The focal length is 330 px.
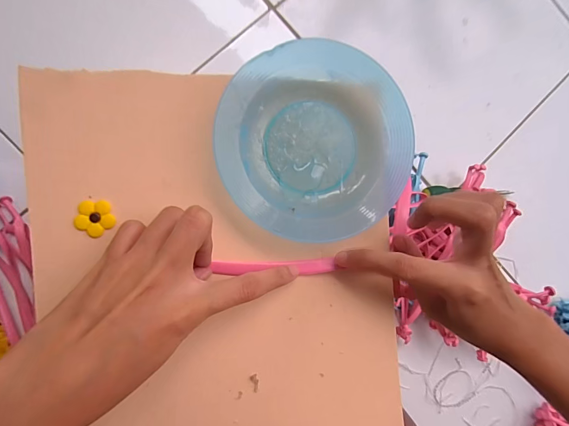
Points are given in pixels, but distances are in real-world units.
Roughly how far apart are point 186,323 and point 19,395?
0.07 meters

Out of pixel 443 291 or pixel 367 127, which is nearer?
pixel 443 291

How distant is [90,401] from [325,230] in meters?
0.15

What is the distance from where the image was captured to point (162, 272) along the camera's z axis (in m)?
0.17

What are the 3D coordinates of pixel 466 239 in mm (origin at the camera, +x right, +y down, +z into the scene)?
(107, 16, 191)

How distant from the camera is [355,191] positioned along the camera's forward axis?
23.2 cm

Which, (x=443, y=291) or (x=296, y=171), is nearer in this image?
(x=443, y=291)

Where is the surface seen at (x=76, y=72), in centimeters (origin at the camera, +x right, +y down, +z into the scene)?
(-13.5, -9.1, 21.1)

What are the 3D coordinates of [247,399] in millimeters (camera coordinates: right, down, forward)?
(-25, 128, 223)

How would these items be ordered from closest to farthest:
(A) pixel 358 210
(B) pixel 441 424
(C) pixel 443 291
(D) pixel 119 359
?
(D) pixel 119 359 → (C) pixel 443 291 → (A) pixel 358 210 → (B) pixel 441 424

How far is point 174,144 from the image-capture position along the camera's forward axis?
0.23m

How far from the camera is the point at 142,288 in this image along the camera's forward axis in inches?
6.64

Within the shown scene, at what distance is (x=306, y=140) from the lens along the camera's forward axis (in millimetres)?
232

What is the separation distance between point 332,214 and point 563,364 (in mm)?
179

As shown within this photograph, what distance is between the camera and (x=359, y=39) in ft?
1.69

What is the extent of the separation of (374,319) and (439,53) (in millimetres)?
474

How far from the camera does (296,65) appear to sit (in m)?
0.22

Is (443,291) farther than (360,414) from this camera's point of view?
No

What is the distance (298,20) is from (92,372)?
509 millimetres

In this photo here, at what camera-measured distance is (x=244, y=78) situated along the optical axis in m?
0.21

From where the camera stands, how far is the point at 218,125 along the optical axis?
206 millimetres

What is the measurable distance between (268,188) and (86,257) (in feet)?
0.41

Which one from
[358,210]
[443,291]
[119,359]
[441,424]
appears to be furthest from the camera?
[441,424]
